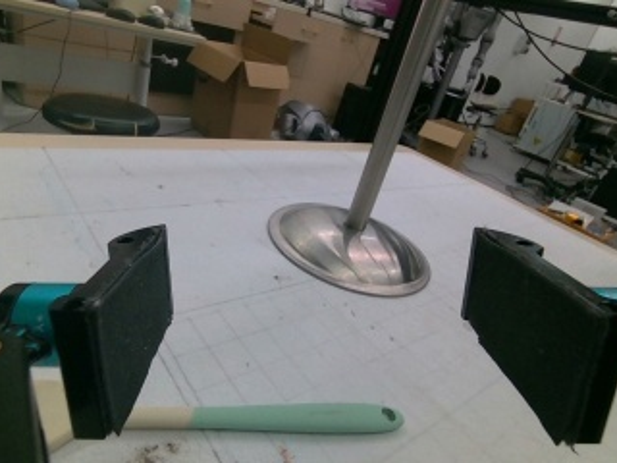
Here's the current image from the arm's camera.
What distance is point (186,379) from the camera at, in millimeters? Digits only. 208
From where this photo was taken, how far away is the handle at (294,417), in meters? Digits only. 0.204
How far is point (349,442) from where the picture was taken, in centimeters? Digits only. 20.4
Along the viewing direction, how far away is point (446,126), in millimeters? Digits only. 3040
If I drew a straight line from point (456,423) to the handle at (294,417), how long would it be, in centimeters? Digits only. 9.4
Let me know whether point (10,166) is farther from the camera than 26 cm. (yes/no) Yes
